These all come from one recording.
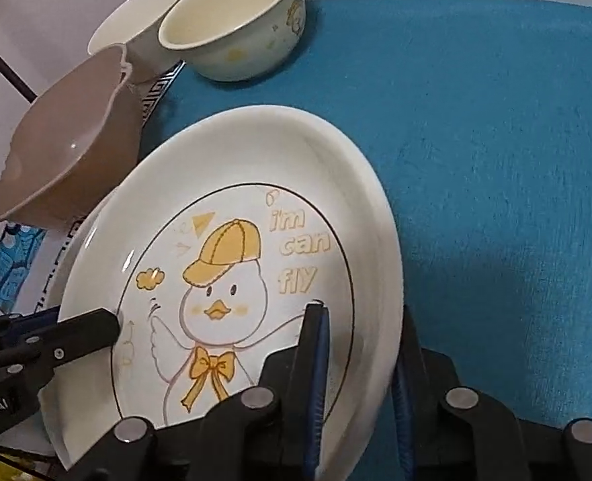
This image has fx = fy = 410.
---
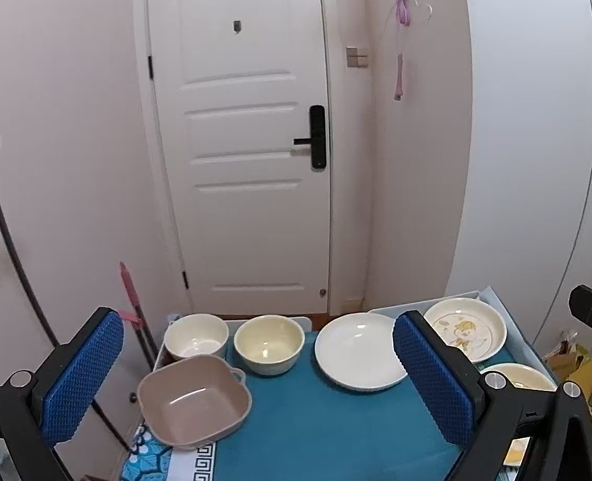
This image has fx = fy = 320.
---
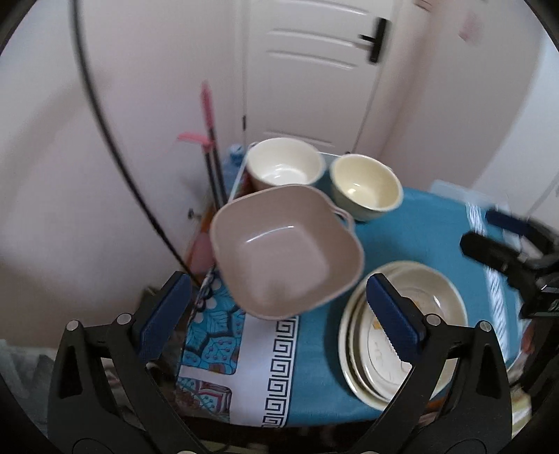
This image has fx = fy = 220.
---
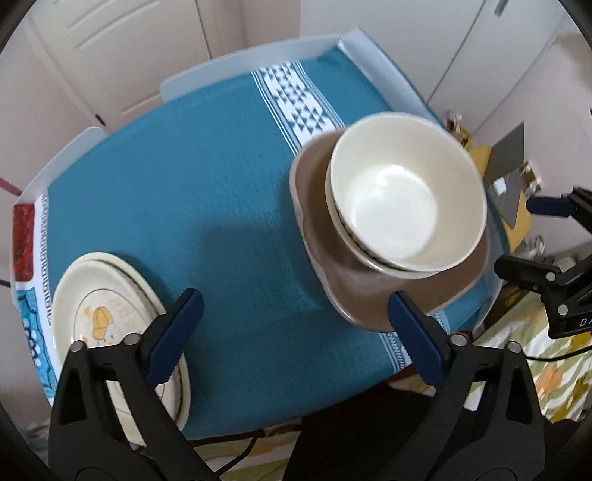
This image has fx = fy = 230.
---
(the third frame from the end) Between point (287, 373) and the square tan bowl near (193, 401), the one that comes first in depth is the square tan bowl near (193, 401).
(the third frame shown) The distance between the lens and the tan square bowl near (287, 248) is 30 cm.
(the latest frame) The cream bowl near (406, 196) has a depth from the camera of 18 cm.
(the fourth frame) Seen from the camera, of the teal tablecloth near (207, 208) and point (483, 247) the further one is the teal tablecloth near (207, 208).
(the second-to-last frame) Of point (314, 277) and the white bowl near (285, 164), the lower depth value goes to point (314, 277).
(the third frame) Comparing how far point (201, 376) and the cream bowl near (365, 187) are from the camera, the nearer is point (201, 376).
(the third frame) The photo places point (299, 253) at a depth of 30 cm.
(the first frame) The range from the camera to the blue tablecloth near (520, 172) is 19 cm.
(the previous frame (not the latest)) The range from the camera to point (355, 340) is 21 cm.
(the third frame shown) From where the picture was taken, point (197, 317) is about 23 cm away.
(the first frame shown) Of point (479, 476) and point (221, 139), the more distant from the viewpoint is point (221, 139).
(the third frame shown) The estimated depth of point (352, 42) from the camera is 78 cm.
